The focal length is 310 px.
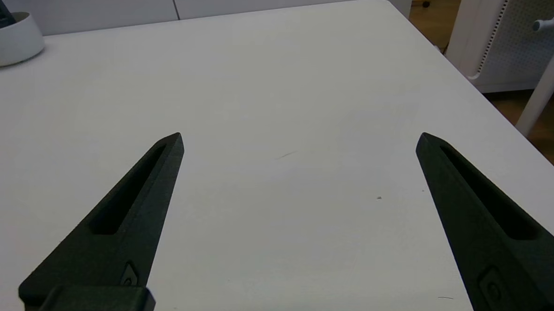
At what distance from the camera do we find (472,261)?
0.301ft

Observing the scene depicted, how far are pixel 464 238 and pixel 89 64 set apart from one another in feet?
2.04

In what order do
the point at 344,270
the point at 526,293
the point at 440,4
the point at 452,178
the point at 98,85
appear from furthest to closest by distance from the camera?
the point at 440,4, the point at 98,85, the point at 344,270, the point at 452,178, the point at 526,293

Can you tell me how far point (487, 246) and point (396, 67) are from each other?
0.41m

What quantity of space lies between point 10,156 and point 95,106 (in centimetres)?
11.8

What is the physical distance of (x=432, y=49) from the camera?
47.7 centimetres

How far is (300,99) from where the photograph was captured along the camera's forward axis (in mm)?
404

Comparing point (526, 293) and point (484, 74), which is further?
point (484, 74)

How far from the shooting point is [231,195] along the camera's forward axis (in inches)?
11.53

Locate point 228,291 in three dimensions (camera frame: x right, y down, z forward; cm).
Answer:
(-3.6, 10.1, 22.5)

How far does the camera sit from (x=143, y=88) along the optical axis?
0.46m

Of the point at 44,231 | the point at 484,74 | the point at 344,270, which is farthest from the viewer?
the point at 484,74

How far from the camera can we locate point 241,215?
27.5 centimetres

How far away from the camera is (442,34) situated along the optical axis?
6.673 ft

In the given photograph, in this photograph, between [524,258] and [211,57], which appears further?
[211,57]

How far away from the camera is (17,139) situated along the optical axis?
38.7 cm

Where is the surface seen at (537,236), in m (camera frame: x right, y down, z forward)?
(0.069, 0.022, 0.081)

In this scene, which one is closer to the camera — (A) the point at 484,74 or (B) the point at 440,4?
(A) the point at 484,74

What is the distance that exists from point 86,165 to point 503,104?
1.68 m

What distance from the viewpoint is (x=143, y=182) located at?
10.4cm

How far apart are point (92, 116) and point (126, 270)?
40.5 centimetres

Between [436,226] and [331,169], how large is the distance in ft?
0.35

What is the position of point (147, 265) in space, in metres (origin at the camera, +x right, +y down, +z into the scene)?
(-0.040, 0.034, 0.094)
